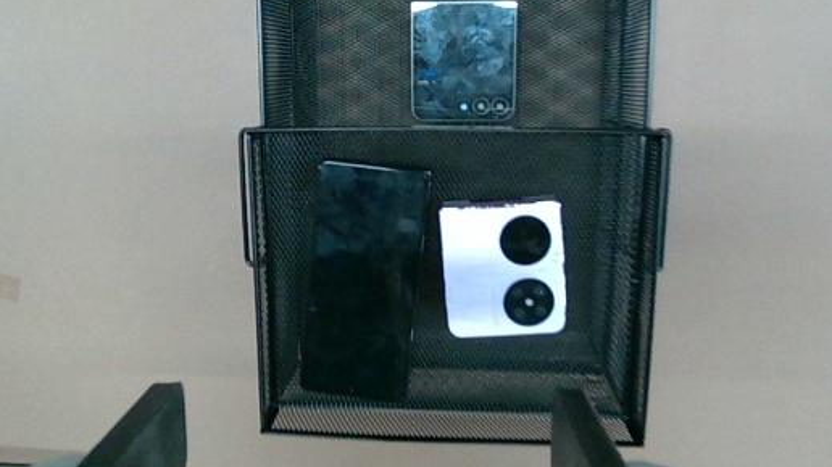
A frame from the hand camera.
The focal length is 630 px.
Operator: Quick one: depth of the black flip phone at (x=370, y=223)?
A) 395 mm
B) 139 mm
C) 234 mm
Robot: A)
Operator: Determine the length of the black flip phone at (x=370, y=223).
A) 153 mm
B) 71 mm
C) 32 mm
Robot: A)
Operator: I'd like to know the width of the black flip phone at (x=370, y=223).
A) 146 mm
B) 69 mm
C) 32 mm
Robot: B)
